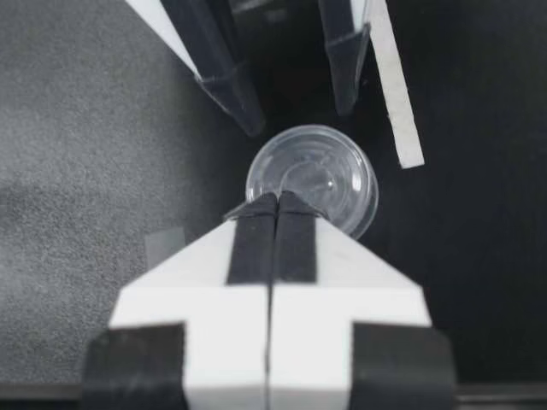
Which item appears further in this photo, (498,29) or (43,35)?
(43,35)

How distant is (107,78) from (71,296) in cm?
10.5

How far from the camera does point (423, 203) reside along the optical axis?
205 mm

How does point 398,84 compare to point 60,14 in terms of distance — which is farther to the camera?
point 60,14

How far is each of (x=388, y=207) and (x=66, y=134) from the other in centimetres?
15.8

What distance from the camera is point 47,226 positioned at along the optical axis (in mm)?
254

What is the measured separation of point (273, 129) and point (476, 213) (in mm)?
87

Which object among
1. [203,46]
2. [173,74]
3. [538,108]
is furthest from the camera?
[173,74]

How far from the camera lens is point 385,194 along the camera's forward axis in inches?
8.25

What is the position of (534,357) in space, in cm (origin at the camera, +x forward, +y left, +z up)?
(18.3, -8.9, -4.9)

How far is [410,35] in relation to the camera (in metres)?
0.221

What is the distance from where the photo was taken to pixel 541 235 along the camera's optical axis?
191 millimetres

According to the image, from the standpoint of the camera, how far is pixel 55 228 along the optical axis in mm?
252

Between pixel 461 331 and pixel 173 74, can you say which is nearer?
pixel 461 331

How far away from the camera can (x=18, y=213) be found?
0.261m

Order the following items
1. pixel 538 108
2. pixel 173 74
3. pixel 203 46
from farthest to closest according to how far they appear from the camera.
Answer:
pixel 173 74 → pixel 538 108 → pixel 203 46

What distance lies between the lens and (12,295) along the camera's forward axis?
9.92 inches

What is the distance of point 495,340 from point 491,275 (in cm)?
2.2

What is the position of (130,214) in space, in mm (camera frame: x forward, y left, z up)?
(242, 62, -1)

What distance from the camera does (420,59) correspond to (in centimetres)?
21.7

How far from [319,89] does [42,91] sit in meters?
0.143

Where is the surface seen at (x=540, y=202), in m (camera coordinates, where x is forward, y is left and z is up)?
(0.193, -0.096, 0.004)

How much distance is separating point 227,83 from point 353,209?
0.222 ft
